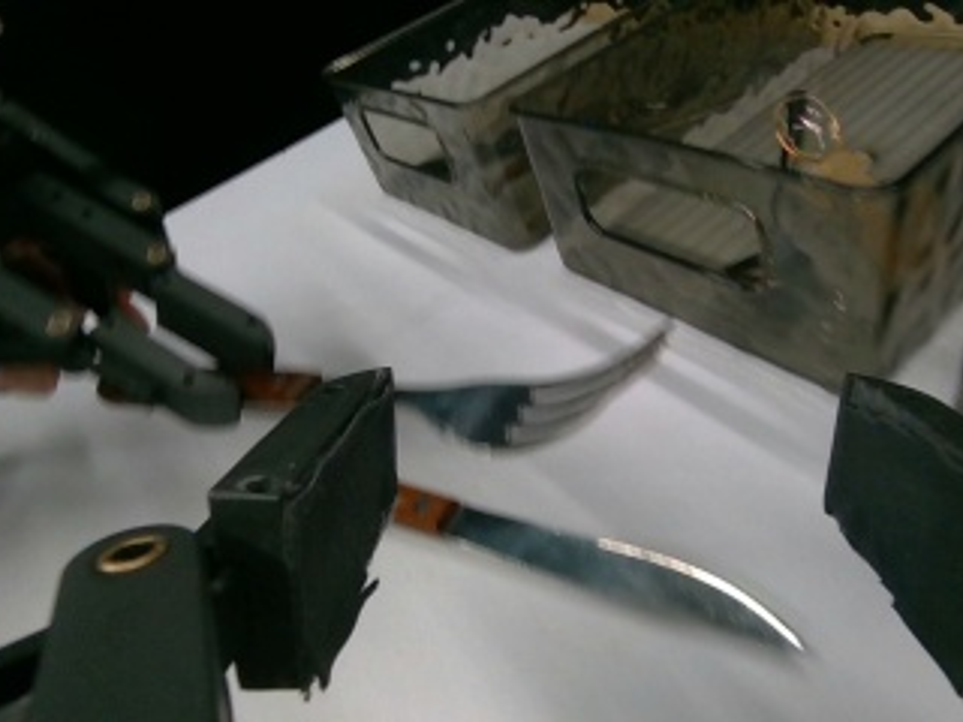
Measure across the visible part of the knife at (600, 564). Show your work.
True span ~ 1.6 cm
Opposite edges: (593, 590), (608, 538)
Apparent span = sqrt((608 - 593)**2 + (590 - 538)**2) = 54 px
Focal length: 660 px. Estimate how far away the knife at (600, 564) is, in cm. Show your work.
Distance from the camera = focal length * true span / apparent span = 660 * 1.6 / 54 = 19.6 cm
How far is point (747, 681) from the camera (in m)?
0.16
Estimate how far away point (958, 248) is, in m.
0.20
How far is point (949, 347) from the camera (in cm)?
20.9
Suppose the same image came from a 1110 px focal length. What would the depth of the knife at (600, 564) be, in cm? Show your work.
Distance from the camera = focal length * true span / apparent span = 1110 * 1.6 / 54 = 32.9 cm
